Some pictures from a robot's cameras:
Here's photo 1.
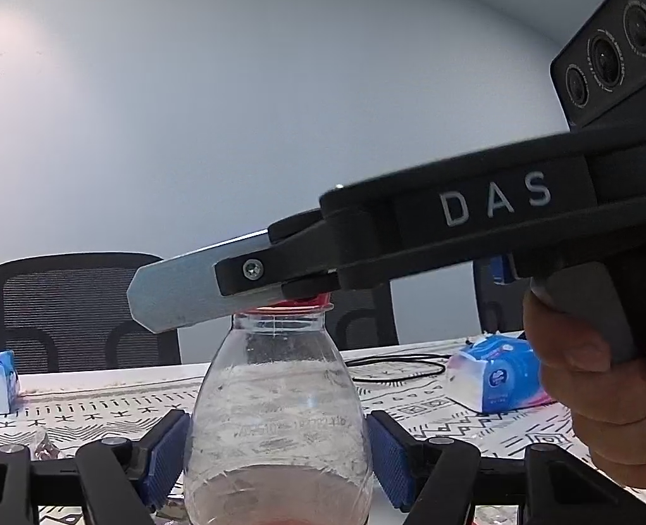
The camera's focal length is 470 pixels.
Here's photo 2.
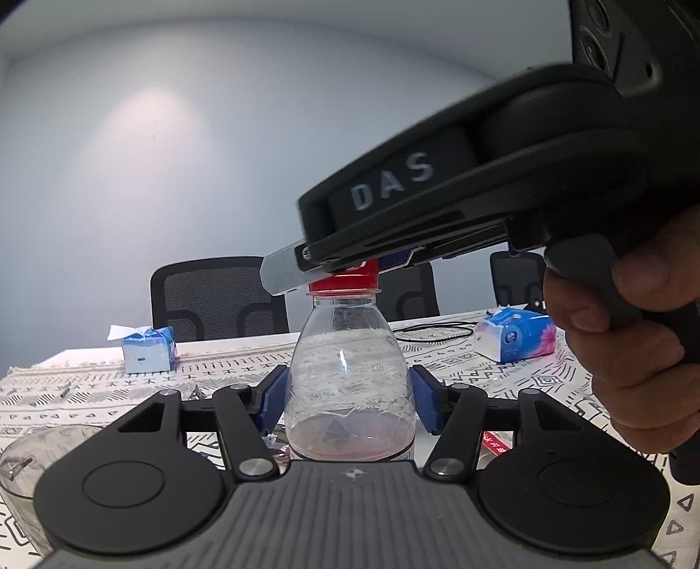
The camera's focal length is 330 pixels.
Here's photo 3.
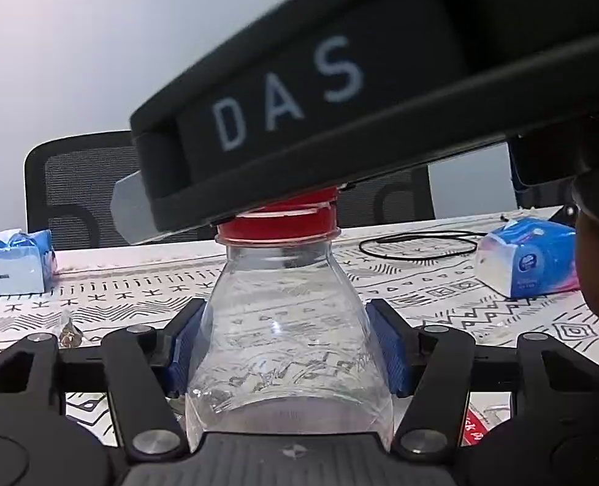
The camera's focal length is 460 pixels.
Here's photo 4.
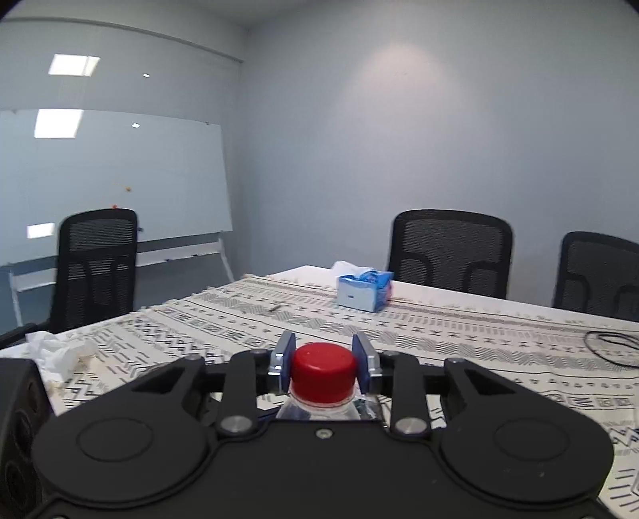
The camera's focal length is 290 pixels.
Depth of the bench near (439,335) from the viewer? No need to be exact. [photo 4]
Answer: 57 centimetres.
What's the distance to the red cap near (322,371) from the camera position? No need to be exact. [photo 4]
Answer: 10 centimetres.
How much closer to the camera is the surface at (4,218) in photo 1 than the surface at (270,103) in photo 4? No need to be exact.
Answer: 76 centimetres.
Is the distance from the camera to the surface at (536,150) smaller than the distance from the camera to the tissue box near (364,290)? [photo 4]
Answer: No.
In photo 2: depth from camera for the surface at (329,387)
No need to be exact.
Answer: 12 centimetres.
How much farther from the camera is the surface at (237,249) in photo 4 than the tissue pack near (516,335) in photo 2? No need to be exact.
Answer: 205 centimetres.
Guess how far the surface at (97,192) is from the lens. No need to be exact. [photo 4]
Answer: 146 centimetres.
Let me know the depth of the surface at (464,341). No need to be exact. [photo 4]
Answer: 54 centimetres.
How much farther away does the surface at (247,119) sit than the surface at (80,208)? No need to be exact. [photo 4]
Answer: 102 centimetres.
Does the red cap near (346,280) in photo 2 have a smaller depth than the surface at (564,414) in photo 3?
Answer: No.
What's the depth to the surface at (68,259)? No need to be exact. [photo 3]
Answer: 78 centimetres.
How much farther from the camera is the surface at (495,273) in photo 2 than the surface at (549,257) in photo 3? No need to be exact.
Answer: 93 centimetres.
